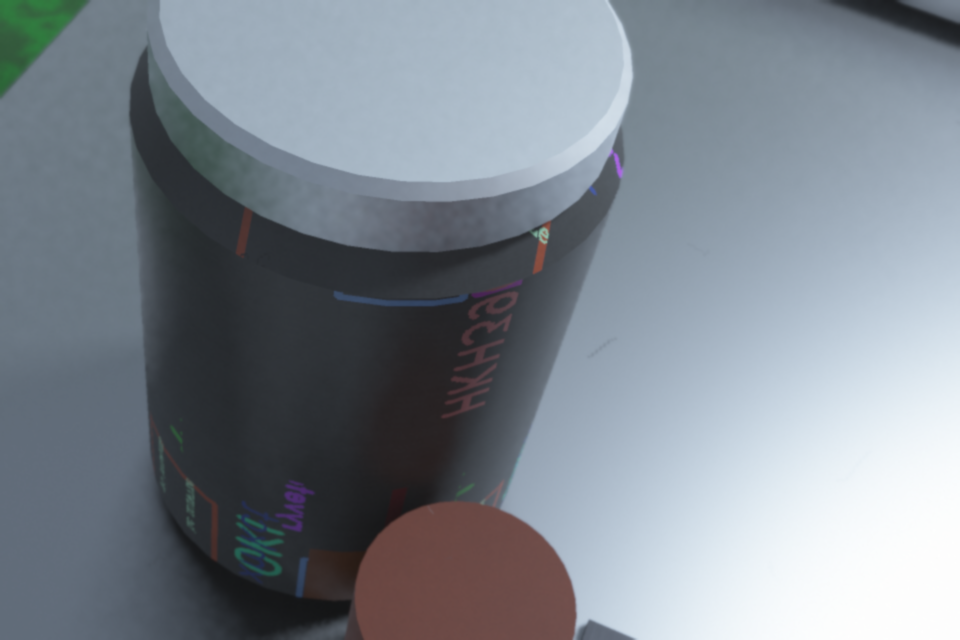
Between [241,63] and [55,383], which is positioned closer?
[241,63]

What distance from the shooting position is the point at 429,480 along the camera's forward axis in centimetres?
23.6

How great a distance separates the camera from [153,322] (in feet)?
0.75

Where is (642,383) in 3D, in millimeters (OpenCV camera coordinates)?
(44, 17, 329)

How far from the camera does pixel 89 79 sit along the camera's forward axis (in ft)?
1.20

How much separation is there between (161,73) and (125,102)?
18.7 cm

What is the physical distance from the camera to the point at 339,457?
223 mm

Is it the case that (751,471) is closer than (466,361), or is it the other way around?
(466,361)

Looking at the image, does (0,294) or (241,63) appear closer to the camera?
(241,63)

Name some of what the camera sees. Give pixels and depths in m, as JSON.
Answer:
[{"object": "jar", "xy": [360, 257], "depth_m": 0.187}]

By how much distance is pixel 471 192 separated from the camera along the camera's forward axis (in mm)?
179

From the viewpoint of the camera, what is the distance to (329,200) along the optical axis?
17.8 cm

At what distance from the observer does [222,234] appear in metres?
0.19

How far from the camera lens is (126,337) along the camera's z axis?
12.17 inches

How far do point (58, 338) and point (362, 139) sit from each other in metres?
0.16

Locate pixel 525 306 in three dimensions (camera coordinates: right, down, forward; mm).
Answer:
(8, -2, 204)

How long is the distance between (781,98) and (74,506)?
0.877ft

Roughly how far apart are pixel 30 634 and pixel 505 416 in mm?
113
